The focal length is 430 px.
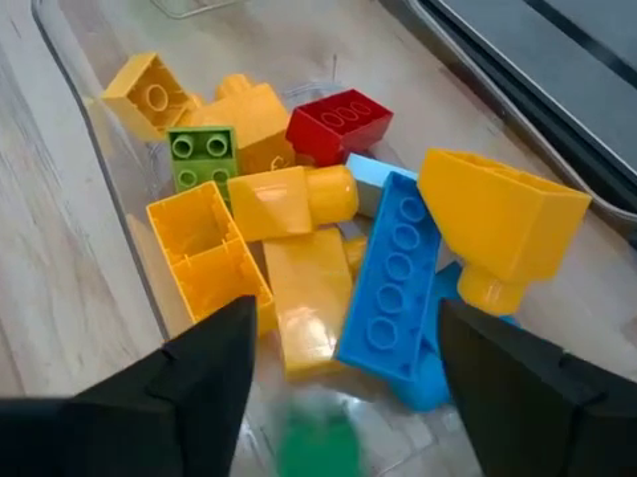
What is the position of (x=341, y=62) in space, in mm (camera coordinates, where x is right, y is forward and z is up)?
(17, 317, 129)

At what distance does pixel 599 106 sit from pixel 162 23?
1.712 metres

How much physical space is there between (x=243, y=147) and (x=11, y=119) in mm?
172

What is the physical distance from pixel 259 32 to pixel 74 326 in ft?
0.803

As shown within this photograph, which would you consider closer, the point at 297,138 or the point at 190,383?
the point at 190,383

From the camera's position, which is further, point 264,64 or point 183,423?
point 264,64

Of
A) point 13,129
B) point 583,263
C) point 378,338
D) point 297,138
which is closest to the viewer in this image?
point 378,338

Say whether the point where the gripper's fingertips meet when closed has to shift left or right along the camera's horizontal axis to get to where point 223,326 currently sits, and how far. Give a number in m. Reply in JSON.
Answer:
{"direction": "left", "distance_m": 0.027}

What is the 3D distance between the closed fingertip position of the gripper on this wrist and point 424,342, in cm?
8.7

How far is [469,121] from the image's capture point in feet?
0.964

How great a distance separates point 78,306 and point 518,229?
0.217 metres

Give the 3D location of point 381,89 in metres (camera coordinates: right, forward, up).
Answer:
(0.045, 0.306, 0.106)

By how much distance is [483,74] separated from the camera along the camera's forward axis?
0.984 feet

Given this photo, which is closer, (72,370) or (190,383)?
(190,383)

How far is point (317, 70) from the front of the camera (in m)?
0.312

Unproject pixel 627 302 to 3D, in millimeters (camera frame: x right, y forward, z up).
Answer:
(173, 243, -36)

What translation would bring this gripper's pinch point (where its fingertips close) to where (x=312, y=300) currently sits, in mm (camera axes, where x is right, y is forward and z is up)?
(-11, 85, -9)

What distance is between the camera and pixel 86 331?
21.9 cm

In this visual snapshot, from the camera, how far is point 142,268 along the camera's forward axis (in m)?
0.237

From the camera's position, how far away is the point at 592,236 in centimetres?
26.0

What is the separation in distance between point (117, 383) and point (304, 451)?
6.34 inches

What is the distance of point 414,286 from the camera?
7.52 inches

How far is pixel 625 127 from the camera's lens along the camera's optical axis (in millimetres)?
1533

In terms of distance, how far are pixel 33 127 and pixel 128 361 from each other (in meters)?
0.175

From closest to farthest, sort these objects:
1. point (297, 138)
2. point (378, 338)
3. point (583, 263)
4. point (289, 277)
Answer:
point (378, 338) < point (289, 277) < point (297, 138) < point (583, 263)

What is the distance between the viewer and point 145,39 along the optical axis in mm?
319

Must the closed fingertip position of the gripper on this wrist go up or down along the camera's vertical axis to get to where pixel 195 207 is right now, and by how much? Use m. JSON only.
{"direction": "up", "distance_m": 0.033}
